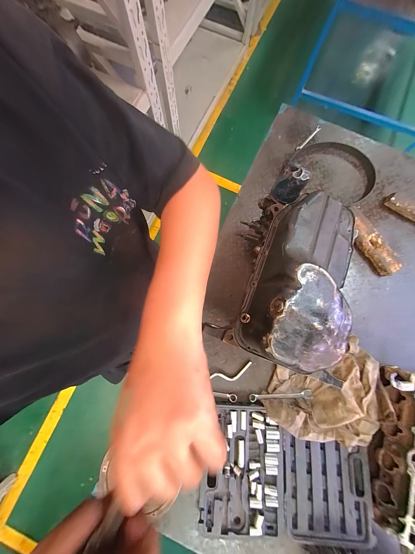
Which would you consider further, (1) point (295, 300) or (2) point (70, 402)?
(2) point (70, 402)

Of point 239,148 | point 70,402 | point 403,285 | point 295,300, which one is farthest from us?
point 239,148

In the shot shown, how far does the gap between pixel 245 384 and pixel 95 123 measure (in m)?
0.791

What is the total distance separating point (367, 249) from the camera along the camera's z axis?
0.743 metres

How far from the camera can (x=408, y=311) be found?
72.0 cm

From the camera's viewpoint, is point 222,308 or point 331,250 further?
point 222,308

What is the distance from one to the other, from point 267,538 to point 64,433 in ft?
4.220

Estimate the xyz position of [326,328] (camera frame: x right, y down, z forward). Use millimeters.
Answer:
(223, 97, 339)

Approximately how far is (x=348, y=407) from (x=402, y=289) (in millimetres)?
531

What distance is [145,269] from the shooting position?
0.944ft

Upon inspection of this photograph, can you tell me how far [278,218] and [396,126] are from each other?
1794 mm

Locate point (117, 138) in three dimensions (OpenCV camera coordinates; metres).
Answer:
(-0.087, -0.134, 0.174)

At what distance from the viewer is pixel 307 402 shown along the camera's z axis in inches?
25.67

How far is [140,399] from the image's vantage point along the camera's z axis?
0.438 ft

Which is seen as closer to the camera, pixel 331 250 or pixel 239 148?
pixel 331 250

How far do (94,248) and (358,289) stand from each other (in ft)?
3.081

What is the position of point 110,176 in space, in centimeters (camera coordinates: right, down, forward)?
(-10.2, -10.6, 19.0)

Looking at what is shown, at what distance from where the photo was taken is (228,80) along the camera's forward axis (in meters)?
1.503

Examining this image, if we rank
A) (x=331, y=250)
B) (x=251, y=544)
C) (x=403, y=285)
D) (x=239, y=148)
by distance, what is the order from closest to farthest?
(x=331, y=250)
(x=251, y=544)
(x=403, y=285)
(x=239, y=148)

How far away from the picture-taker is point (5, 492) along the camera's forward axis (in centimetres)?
109.3

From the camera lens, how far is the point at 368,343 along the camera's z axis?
0.721 meters

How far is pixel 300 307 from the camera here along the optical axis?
0.336 m

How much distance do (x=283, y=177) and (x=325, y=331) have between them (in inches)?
16.06
